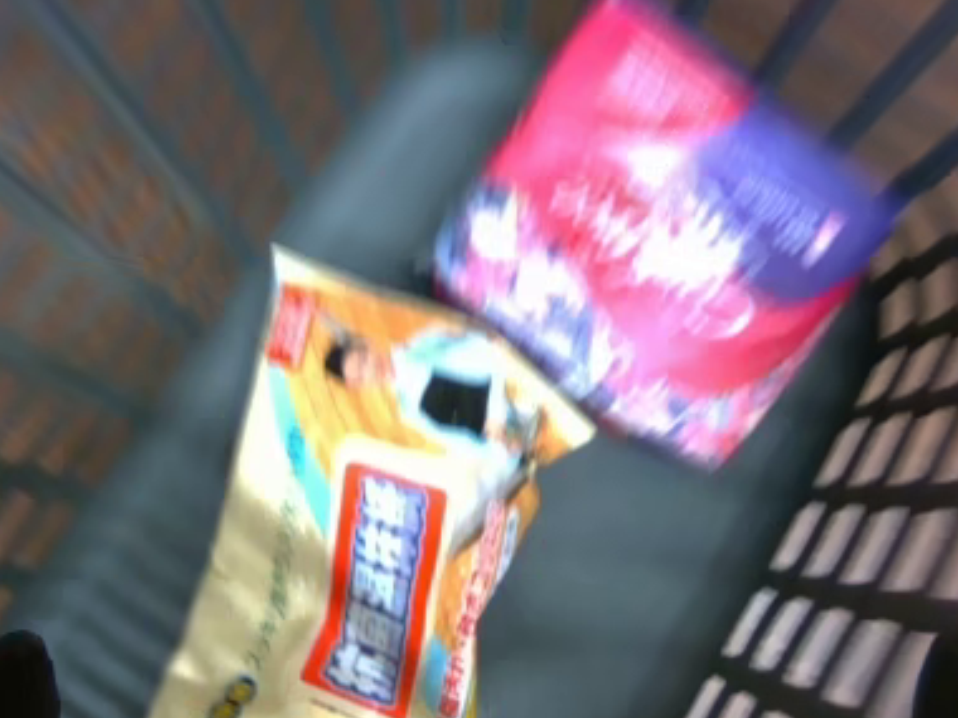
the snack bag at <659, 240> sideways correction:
2.5 inches to the right.
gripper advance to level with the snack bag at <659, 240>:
7.8 inches.
